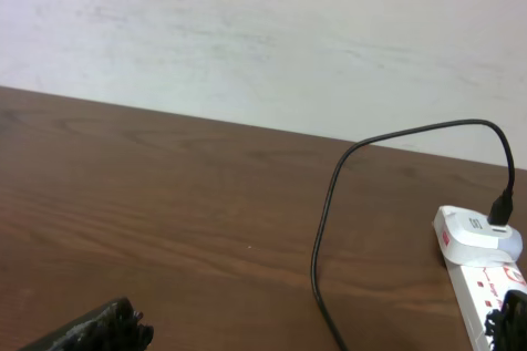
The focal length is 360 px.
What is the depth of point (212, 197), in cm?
42.0
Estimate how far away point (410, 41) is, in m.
0.53
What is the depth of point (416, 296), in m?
0.33
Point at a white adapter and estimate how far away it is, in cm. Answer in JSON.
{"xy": [482, 247], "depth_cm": 32.9}
